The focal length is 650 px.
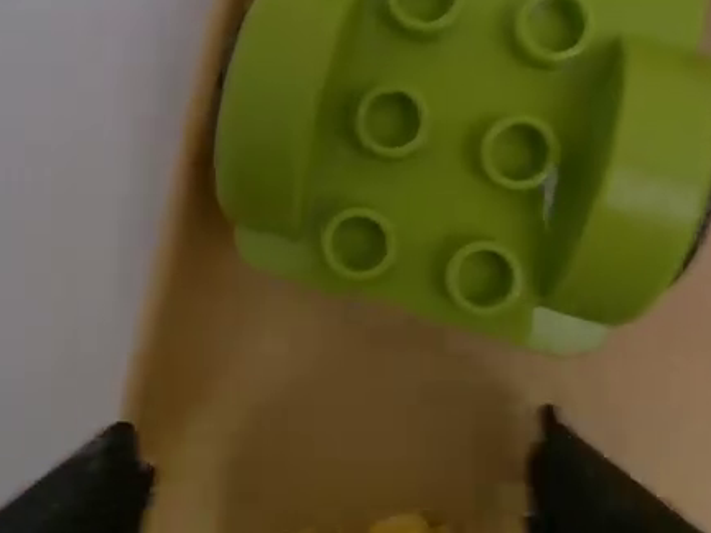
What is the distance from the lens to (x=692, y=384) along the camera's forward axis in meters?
0.10

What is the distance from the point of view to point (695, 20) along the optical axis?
81mm

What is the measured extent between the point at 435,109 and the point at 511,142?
0.036 feet

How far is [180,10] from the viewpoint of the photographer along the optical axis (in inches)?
4.24

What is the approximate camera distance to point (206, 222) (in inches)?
4.15

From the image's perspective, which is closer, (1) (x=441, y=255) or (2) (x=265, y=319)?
(1) (x=441, y=255)

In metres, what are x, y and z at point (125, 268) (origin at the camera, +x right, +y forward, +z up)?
(-0.041, 0.114, 0.000)

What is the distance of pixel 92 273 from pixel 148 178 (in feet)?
0.07

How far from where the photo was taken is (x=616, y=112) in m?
0.07

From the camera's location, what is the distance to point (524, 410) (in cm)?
10.7

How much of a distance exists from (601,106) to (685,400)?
52 millimetres

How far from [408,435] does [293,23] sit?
0.224ft

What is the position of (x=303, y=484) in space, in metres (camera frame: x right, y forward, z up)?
(-0.009, 0.112, -0.037)

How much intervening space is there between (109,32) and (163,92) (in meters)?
0.01

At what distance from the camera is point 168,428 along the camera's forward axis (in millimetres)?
112

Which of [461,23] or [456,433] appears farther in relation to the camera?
[456,433]

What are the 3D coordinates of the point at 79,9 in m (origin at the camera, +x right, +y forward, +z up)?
(-0.049, 0.110, 0.046)

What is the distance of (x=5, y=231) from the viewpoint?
116 millimetres

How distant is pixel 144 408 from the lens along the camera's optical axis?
107 mm

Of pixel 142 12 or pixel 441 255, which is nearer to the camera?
pixel 441 255

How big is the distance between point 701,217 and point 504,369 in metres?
0.04
